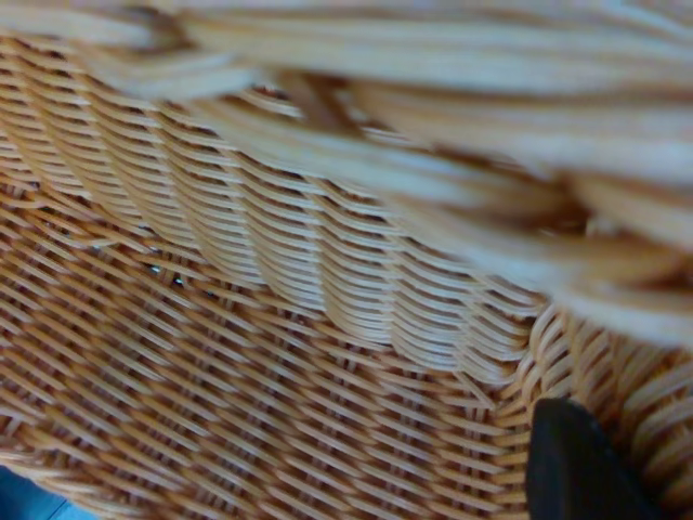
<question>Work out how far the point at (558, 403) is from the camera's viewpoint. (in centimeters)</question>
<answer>11.9 cm</answer>
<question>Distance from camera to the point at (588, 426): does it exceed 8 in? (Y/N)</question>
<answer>N</answer>
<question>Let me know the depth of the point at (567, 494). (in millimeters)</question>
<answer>92 mm</answer>
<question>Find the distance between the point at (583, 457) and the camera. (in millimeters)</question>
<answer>100 mm</answer>
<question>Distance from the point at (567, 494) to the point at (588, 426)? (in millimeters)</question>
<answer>21 mm</answer>
